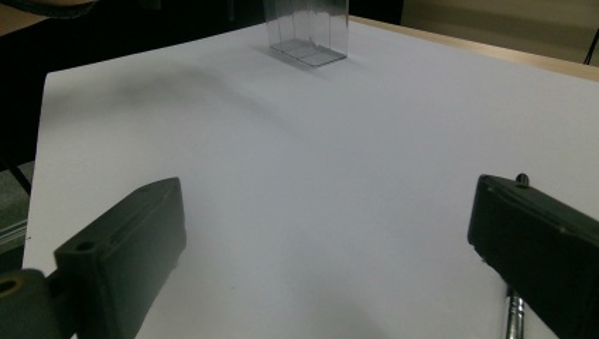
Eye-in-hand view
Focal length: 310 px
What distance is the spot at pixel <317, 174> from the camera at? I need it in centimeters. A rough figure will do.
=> 23 centimeters.
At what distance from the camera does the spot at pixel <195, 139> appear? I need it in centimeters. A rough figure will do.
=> 29 centimeters.
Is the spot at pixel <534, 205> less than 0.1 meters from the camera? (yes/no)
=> Yes.
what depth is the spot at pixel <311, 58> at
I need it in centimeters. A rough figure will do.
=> 40 centimeters.
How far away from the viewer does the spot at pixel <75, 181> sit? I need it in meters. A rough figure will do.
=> 0.26 meters.
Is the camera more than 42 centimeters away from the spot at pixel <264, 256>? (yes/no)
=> No.
